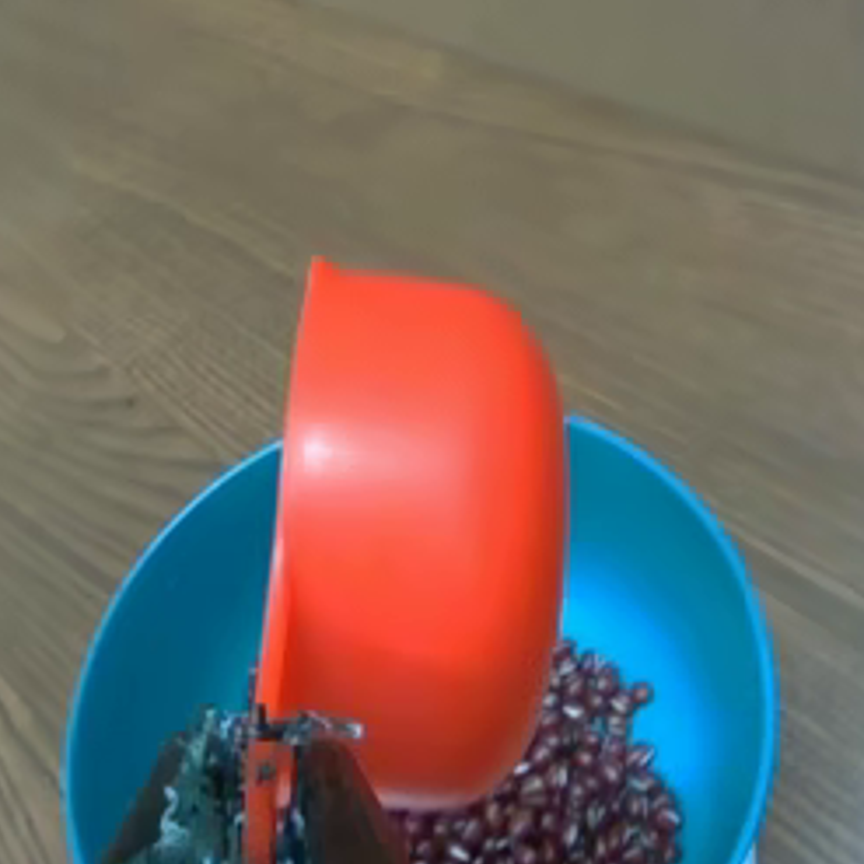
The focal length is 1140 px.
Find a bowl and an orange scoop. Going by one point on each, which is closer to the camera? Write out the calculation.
Bowl: at (659, 603), depth ≈ 29.5 cm
Orange scoop: at (425, 463), depth ≈ 12.9 cm
Depths: 12.9 < 29.5
Answer: orange scoop
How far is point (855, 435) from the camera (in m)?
0.38
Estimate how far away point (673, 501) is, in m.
0.27
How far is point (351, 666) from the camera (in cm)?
12.7
